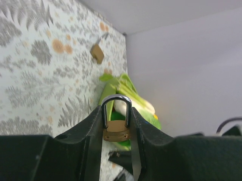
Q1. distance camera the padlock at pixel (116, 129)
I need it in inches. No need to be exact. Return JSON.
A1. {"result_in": 6}

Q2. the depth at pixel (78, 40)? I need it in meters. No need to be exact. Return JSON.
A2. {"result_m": 0.50}

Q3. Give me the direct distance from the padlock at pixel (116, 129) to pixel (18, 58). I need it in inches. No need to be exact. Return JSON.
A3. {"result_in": 12}

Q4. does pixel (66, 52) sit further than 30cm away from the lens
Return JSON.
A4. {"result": true}

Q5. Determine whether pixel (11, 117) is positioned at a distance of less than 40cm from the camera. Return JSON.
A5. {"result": true}

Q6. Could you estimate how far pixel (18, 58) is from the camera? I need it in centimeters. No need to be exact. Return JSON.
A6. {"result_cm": 32}

